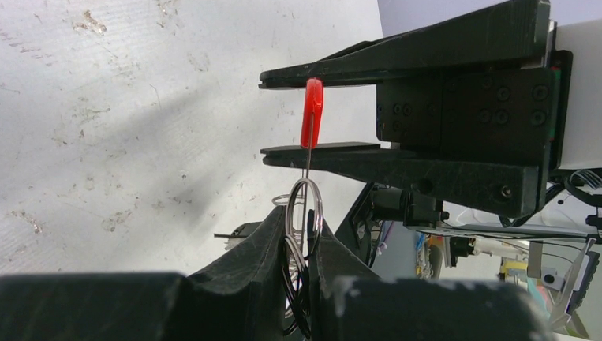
camera-nearest of point 269,126 and point 16,189: Point 16,189.
dist point 43,70 to point 16,189: 0.072 m.
sensor-to-point 158,234 distance: 0.275 m.
lens-to-point 43,70 distance: 0.208 m.
true distance point 158,234 to point 137,95: 0.109 m.
point 40,12 distance from lens: 0.207 m.
point 9,184 depth estimate: 0.194 m.
camera-to-point 137,95 distance: 0.259 m.
